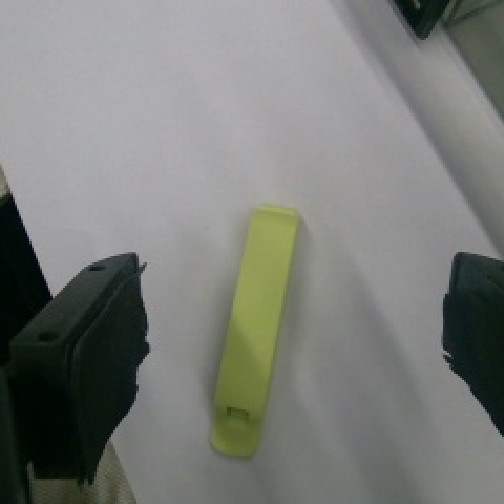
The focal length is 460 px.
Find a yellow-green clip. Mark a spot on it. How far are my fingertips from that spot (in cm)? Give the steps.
Where the fingertips would meet: at (289, 278), depth ≈ 11.2 cm
Yellow-green clip: at (257, 326), depth ≈ 11.7 cm
Ahead = object depth - fingertip depth = 11.7 - 11.2 = 0.5 cm
Right of the fingertips ≈ -0.8 cm
Down from the fingertips ≈ 1.3 cm
Distance = sqrt(ahead^2 + right^2 + down^2) = sqrt(0.5^2 + (-0.8)^2 + 1.3^2) = 1.6 cm
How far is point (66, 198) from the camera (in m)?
0.139
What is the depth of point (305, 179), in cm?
13.4
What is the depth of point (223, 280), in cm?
13.1
